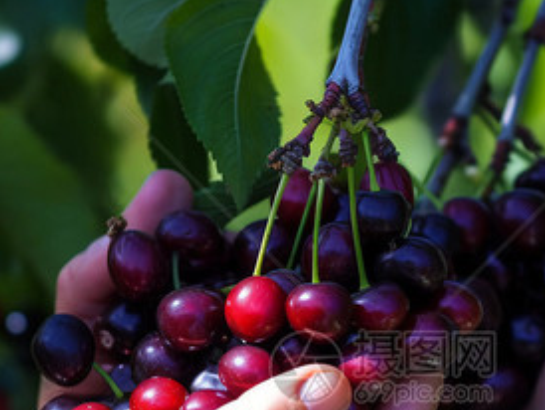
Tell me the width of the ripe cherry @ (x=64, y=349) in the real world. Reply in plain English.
The width of the ripe cherry @ (x=64, y=349) is 0.023 meters.

